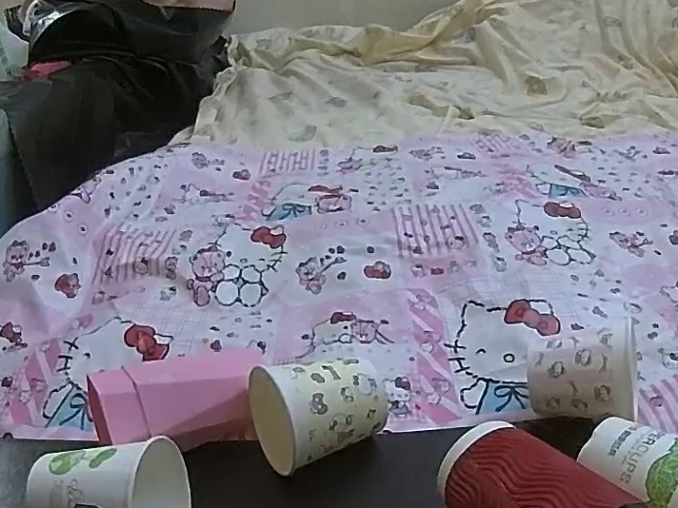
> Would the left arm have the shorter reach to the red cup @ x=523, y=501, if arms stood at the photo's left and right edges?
no
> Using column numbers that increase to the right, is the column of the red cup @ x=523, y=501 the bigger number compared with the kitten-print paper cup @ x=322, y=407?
yes
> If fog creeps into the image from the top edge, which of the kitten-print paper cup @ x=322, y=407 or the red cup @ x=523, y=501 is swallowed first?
the kitten-print paper cup
